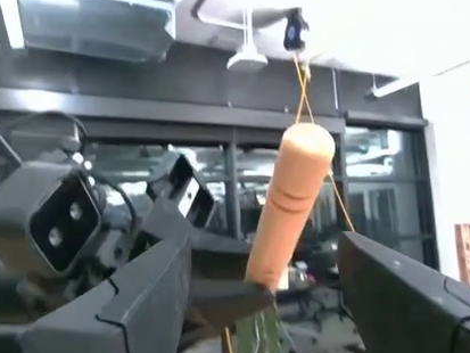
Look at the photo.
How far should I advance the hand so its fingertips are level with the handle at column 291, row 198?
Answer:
Close to 0.021 m.
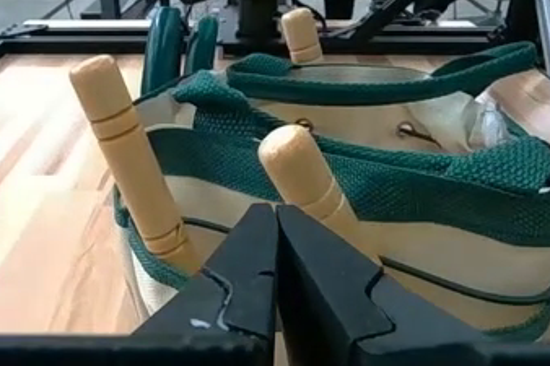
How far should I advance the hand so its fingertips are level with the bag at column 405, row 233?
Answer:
Close to 0.058 m.
